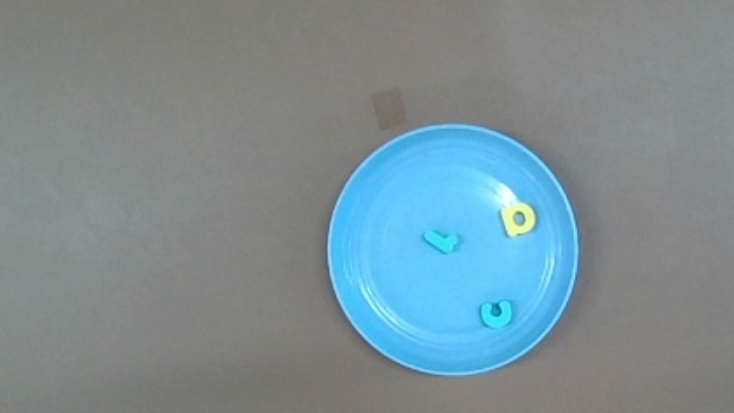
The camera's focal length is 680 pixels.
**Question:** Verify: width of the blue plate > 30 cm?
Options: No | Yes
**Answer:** No

